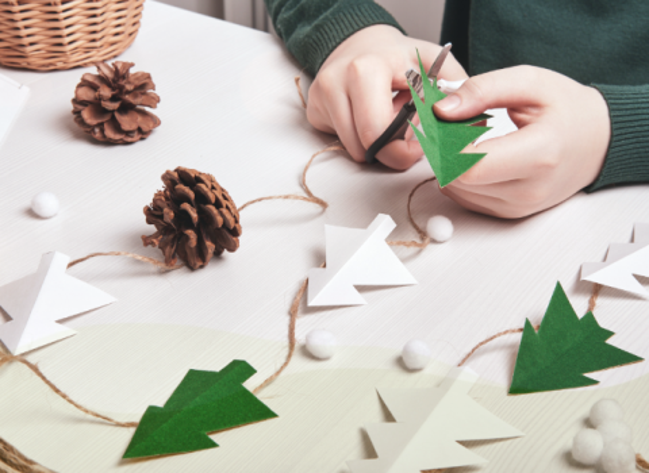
what is distance of the paper craft cutout at (199, 412) to the camera
Answer in a sentence. It's 36.9 centimeters away.
How far is the pine cone at (192, 218) from where the picture was taken? Tell me briefly. 41.4 centimeters or so.
The scissors — depth? Tell me briefly. About 46.6 centimeters from the camera.
For pixel (288, 183) and pixel (595, 347), which is farther from the camera? Tell me briefly. Probably pixel (288, 183).
From the camera, how far is pixel (587, 356)? Tell me briefly. Close to 39.4 centimeters.
